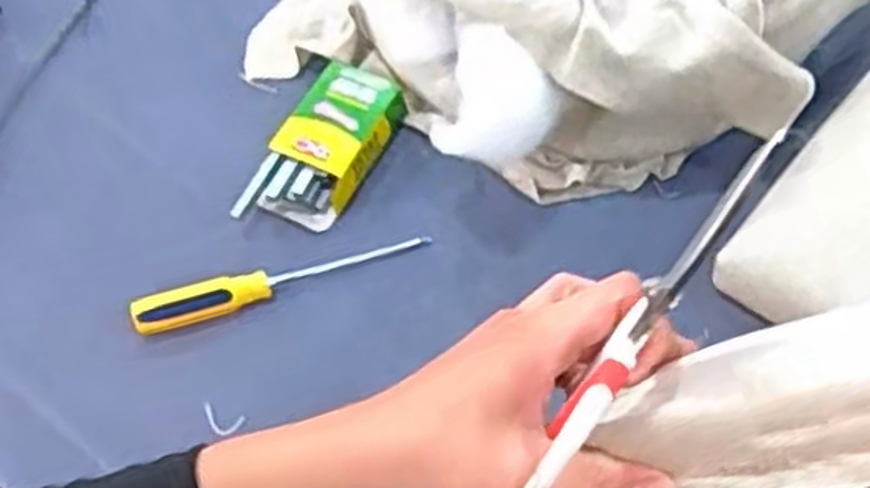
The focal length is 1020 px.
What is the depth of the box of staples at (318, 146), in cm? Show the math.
Endpoints: (340, 62), (235, 218)
True span ~ 16.8 cm
Span in pixels = sqrt((340 - 235)**2 + (218 - 62)**2) = 188 px
Depth = focal length * true span / span in pixels = 1020 * 16.8 / 188 = 91.1 cm
